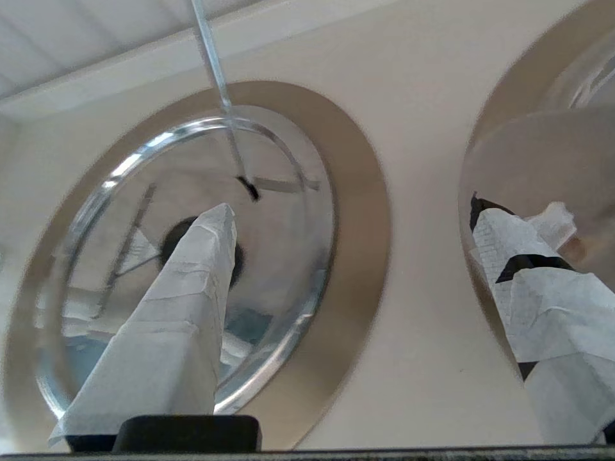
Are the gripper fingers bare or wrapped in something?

The fingers are wrapped in a whitish covering.

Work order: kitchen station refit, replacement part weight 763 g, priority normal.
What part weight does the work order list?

The work order lists a part weight of 763 g.

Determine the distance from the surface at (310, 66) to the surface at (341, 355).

22.7 cm

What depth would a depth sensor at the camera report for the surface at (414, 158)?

25.1 cm

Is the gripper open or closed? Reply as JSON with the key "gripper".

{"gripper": "open"}

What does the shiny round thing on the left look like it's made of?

Polished metal

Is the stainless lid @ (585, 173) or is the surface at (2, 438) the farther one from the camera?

the surface at (2, 438)

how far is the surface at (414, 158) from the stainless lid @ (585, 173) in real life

9.1 cm

